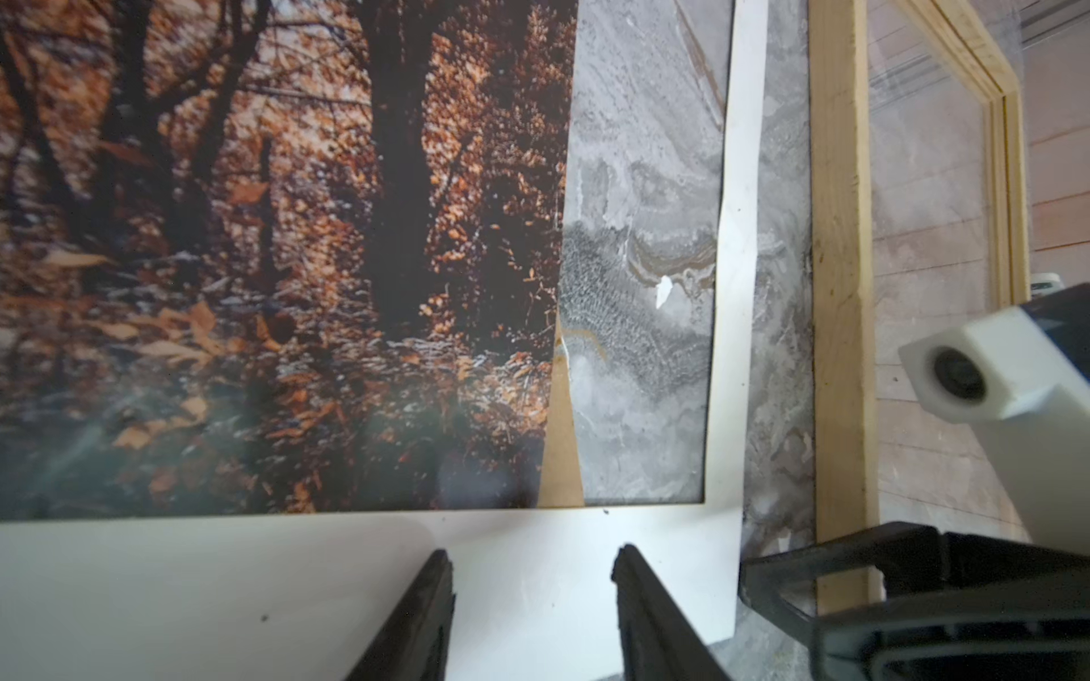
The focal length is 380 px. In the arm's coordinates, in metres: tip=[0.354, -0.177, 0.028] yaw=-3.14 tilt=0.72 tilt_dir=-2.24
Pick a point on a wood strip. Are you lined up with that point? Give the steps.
Wood strip: at (846, 474)
Spot straight below the gripper: (503, 549)
Error right in the picture ≈ 0.171 m
Error up in the picture ≈ 0.004 m
Picture right, in the arm's axes = (cos(yaw), sin(yaw)) = (cos(-3.14), sin(-3.14)) = (-1.000, -0.002)
Picture up, in the arm's axes = (-sin(yaw), cos(yaw)) = (0.002, -1.000)
Move = error right · picture right + error up · picture up = 0.171 · (-1.000, -0.002) + 0.004 · (0.002, -1.000) = (-0.171, -0.004) m
Target = tip + move = (0.354, -0.177) + (-0.171, -0.004) = (0.183, -0.181) m
Length of the move = √((-0.171)² + (-0.004)²) = 0.171 m
Lined up (within 0.02 m)? 0.171 ≥ 0.02, so no
